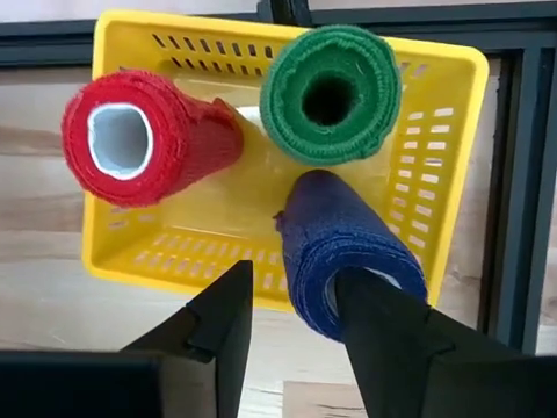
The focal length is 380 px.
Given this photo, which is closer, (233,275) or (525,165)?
(233,275)

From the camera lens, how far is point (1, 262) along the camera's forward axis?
0.743ft

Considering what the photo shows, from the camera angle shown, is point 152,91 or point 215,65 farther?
point 215,65

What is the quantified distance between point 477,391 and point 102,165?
10.3 centimetres

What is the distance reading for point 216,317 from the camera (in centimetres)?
6.9

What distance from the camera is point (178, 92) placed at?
111mm

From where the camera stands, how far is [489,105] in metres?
0.19

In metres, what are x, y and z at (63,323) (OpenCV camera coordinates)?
(-0.137, 0.072, 0.230)

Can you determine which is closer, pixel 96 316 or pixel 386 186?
pixel 386 186

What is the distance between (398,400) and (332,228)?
0.158 ft

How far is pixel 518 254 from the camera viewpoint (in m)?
0.19

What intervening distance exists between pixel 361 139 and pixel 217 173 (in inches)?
4.57

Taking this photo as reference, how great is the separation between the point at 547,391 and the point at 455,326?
3.0 cm

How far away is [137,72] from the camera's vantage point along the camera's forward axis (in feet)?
0.34

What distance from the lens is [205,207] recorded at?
209 millimetres

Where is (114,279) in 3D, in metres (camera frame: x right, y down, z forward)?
(-0.073, 0.031, 0.163)

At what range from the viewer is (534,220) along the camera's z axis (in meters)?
0.19

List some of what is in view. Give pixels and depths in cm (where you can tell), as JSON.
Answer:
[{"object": "green roll", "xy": [330, 94]}, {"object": "dark blue roll", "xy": [345, 251], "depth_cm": 9.7}, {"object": "red roll", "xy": [149, 132], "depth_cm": 10.4}]
